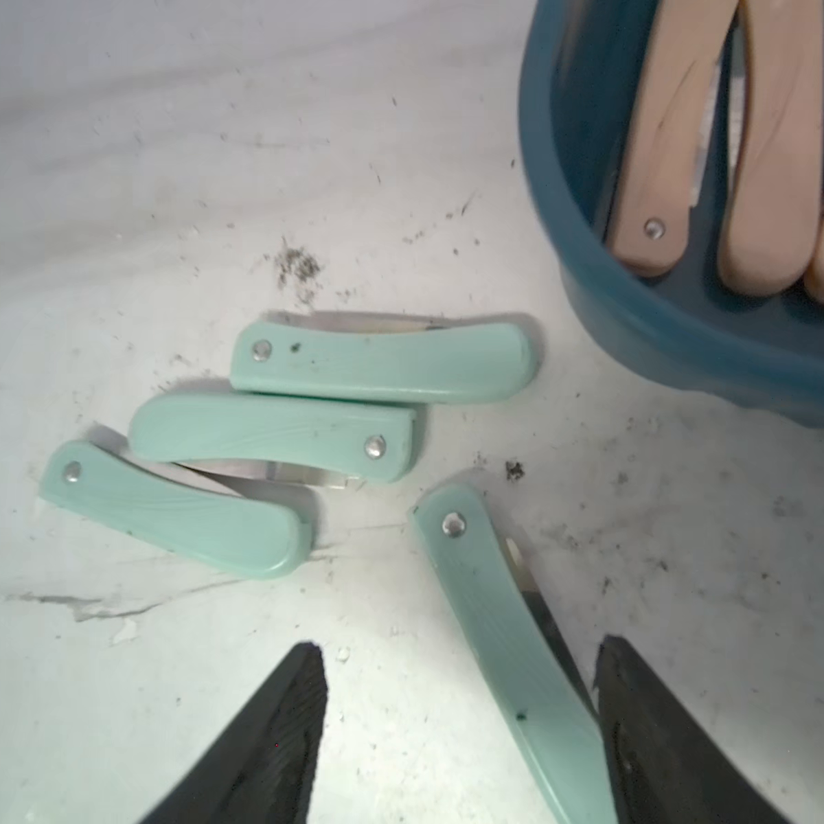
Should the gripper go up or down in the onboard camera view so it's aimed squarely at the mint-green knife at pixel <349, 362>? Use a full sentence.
Per the wrist feed, pointing the jaws at the mint-green knife at pixel <349, 362> needs a move up.
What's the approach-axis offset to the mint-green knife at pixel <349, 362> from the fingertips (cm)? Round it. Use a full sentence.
Depth-wise, along the approach, the mint-green knife at pixel <349, 362> lies in front of the fingers by 7 centimeters.
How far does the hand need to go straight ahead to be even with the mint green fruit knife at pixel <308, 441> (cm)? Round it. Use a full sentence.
The gripper's remaining advance to be level with the mint green fruit knife at pixel <308, 441> is 6 centimeters.
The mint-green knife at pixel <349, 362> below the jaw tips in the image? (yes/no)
No.
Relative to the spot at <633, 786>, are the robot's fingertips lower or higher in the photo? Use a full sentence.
The robot's fingertips are higher in the photo.
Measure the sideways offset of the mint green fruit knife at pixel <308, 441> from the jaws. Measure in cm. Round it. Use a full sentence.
Taken left-right from the claw, the mint green fruit knife at pixel <308, 441> is located 5 centimeters to the left.
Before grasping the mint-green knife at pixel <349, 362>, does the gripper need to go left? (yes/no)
Yes.
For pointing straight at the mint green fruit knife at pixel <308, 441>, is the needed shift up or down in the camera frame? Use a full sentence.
In the camera picture, the jaws need to travel toward the mint green fruit knife at pixel <308, 441> by going up.
